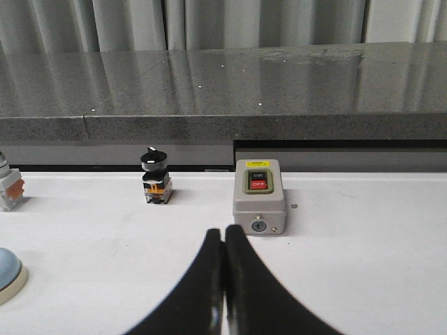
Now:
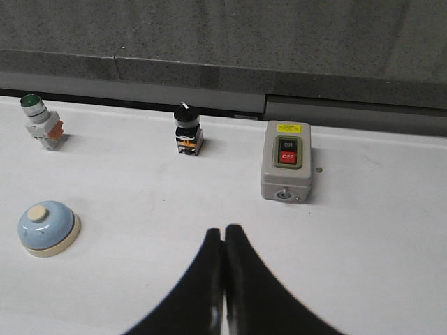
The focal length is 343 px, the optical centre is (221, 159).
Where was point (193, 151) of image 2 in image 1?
[162, 200]
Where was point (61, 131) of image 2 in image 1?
[21, 190]
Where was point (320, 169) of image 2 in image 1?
[295, 206]
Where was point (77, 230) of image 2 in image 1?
[23, 281]
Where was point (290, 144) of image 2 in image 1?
[260, 175]
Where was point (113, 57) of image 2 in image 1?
[82, 116]
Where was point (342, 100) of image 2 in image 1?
[307, 143]
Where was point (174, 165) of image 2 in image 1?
[141, 213]
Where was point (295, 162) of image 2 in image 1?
[266, 188]
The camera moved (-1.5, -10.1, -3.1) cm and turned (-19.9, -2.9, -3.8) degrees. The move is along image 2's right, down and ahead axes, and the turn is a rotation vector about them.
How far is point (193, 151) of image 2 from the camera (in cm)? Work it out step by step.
Match in image 1: (162, 200)
Lens distortion: small
With the camera's turn undone = (162, 200) rotated by (19.9, 2.9, 3.8) degrees = (180, 76)
Disparity in y = 76 - 151 = -75 px
Pixels from centre = 76 - 159 = -83 px
Depth = (focal length * move down - pixels from centre * move ahead) / disparity = (343 * (-10.1) - (-83) * (-3.1)) / (-75) = (-3464.3 - 257.3) / (-75) = -3721.6 / (-75) = 49.6 cm
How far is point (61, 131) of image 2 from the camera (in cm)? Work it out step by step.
Match in image 1: (21, 190)
Lens distortion: small
With the camera's turn undone = (21, 190) rotated by (19.9, 2.9, 3.8) degrees = (39, 57)
Disparity in y = 57 - 131 = -74 px
Pixels from centre = 57 - 159 = -102 px
Depth = (focal length * move down - pixels from centre * move ahead) / disparity = (343 * (-10.1) - (-102) * (-3.1)) / (-74) = (-3464.3 - 316.2) / (-74) = -3780.5 / (-74) = 51.1 cm
